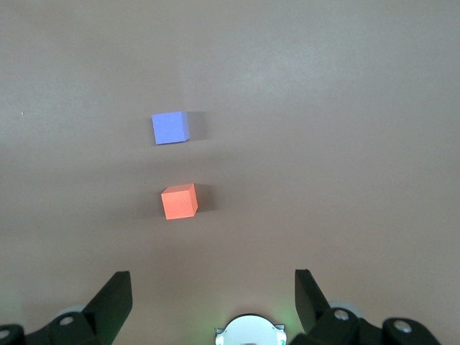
Measure the sideways offset of the orange block seen at 180,198 from the jaws.

left: 97 millimeters

Up or down from the gripper's aim in the wrist cam: how far to the blue block seen at 169,125?

up: 110 millimeters

How far left or right should I steer the arm to line up with the blue block seen at 169,125?

left: 111 millimeters

